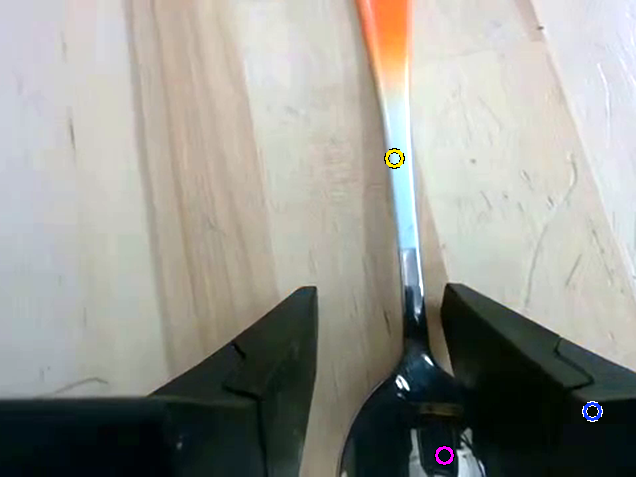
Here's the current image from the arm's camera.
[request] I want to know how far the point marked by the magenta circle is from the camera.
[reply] Roughly 4 inches
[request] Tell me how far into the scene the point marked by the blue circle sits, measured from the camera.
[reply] Roughly 2 inches
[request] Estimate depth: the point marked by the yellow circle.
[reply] Roughly 4 inches
